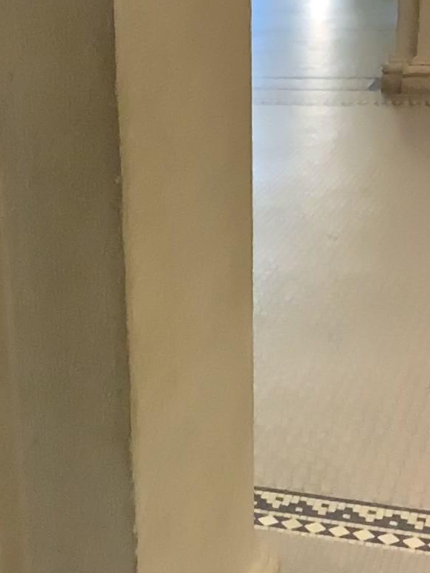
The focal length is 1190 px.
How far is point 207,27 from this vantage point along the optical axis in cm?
190

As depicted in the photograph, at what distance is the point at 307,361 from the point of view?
406cm

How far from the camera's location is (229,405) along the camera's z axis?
2.17m

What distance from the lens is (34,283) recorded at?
5.33ft

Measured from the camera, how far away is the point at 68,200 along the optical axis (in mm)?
1598
